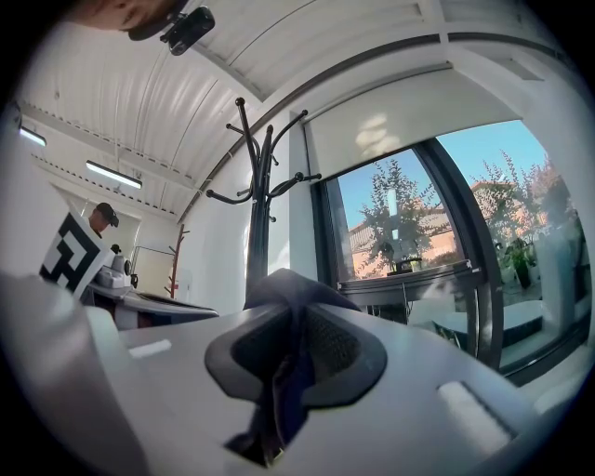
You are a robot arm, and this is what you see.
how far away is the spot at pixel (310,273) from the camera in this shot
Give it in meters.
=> 0.664 meters
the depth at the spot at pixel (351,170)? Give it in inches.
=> 30.9 inches
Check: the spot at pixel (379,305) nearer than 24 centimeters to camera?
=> No
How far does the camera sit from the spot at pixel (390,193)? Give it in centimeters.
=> 65.7 centimeters
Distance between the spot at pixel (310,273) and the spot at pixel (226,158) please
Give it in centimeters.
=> 195.5 centimeters
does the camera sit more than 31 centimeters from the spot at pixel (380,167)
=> Yes
